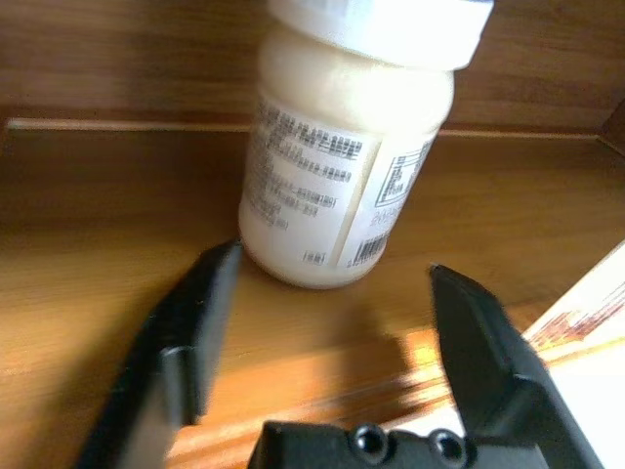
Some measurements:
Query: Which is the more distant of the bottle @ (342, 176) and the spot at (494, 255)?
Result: The spot at (494, 255) is farther.
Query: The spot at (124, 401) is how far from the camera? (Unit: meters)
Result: That's 0.062 meters.
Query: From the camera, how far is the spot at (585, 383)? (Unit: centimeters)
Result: Around 12.3 centimeters.
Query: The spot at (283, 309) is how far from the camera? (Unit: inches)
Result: Approximately 4.8 inches.
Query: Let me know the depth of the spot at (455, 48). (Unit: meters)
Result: It's roughly 0.084 meters from the lens.
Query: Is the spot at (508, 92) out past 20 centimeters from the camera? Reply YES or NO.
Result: YES
